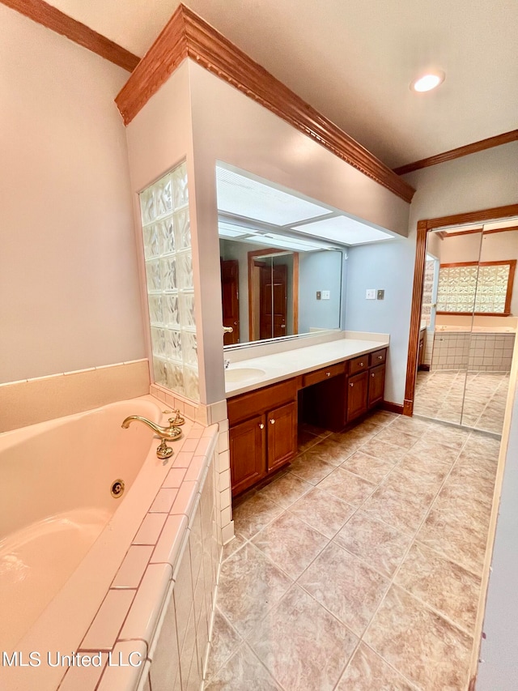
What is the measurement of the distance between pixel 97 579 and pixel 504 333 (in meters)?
3.30

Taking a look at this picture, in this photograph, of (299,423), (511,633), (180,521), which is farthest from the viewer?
(299,423)

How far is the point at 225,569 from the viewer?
1.28 m

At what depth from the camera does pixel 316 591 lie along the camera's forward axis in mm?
1171

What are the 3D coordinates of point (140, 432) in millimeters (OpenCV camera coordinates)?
(-602, 444, 1369)

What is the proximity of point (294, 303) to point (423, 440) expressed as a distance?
1699 millimetres

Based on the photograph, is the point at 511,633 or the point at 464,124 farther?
the point at 464,124

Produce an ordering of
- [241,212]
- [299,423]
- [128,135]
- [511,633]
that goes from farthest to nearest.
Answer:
[299,423] → [241,212] → [128,135] → [511,633]

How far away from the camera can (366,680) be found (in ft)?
2.94

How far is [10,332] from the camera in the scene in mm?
1294

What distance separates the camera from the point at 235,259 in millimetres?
2039

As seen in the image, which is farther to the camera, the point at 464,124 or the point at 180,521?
the point at 464,124

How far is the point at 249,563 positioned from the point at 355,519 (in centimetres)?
66

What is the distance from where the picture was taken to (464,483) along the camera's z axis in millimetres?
1851

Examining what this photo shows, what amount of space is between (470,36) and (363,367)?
83.3 inches

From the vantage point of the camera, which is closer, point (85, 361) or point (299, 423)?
point (85, 361)

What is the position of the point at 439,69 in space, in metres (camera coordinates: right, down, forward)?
(1.01, -1.54, 1.51)

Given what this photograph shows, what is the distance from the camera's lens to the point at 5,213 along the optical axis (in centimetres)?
122

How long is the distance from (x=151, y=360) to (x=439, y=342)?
2.89 m

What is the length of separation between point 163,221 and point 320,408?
2055 millimetres

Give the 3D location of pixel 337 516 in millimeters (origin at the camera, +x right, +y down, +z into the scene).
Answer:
(459, 1003, 1582)

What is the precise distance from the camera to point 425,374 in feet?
9.80

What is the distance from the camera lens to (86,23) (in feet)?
4.24
